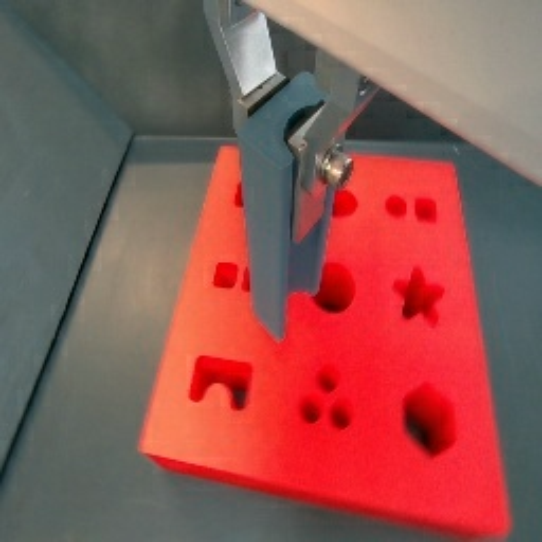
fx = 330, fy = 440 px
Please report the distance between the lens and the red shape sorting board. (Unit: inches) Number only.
8.8
